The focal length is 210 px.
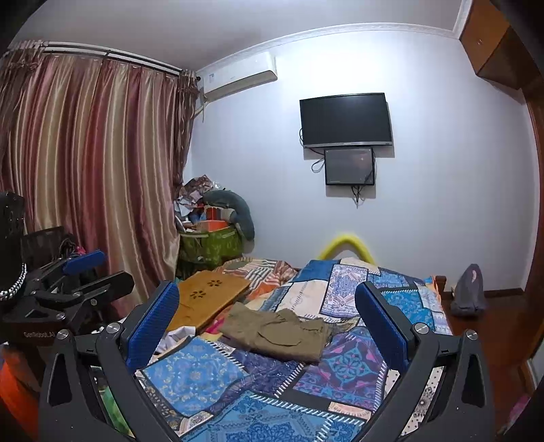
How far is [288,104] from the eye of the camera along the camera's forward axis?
167.5 centimetres

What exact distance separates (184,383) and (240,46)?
2626 mm

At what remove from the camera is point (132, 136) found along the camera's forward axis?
5.041ft

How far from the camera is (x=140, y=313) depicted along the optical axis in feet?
0.275

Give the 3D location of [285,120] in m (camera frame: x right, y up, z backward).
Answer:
(0.169, 0.945, -1.724)

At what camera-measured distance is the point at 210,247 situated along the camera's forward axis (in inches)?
69.75

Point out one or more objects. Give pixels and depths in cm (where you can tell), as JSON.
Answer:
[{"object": "wooden lap tray", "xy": [203, 299], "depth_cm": 90.5}, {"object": "grey bag", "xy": [468, 292]}, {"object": "curtain", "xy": [84, 177]}, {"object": "green bin", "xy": [211, 244], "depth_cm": 176.3}]

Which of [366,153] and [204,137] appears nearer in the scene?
[366,153]

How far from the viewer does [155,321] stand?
8.7 centimetres

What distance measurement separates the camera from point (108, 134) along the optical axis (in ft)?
4.214

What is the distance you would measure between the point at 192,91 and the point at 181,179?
42.77 inches

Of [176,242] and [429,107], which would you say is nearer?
[429,107]

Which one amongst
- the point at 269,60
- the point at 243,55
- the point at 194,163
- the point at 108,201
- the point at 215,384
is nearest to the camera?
the point at 215,384

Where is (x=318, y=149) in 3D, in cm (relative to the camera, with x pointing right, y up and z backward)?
(43.4, 63.6, -164.9)

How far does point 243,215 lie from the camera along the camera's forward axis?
1964mm

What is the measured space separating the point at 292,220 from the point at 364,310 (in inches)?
70.20

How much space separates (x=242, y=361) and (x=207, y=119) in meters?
2.370

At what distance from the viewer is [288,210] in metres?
1.878
